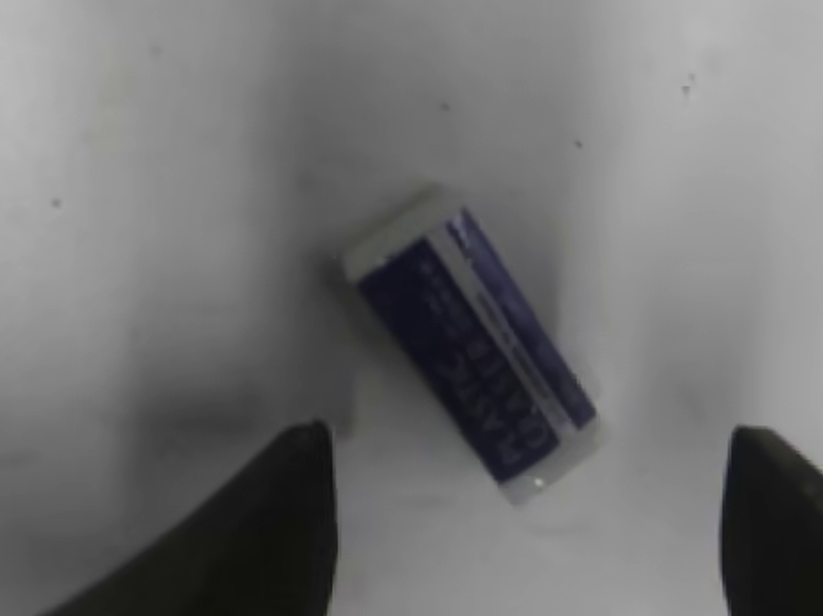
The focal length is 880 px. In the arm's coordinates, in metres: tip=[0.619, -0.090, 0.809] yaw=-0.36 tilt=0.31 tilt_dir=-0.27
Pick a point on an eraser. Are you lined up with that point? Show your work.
Eraser: pixel (475, 343)
Where the gripper would land: (487, 436)
Offset right in the picture ≈ -0.002 m
Offset up in the picture ≈ 0.016 m
Picture right, in the arm's axes = (cos(yaw), sin(yaw)) = (cos(-0.36), sin(-0.36)) = (0.936, -0.352)
Picture up, in the arm's axes = (-sin(yaw), cos(yaw)) = (0.352, 0.936)
Move = offset right * picture right + offset up * picture up = -0.002 * (0.936, -0.352) + 0.016 * (0.352, 0.936) = (0.004, 0.016) m
New position = tip + move = (0.619, -0.090) + (0.004, 0.016) = (0.623, -0.074) m
Length of the move = sqrt(0.004^2 + 0.016^2) = 0.016 m
Lined up (within 0.02 m)? 0.016 < 0.02, so yes
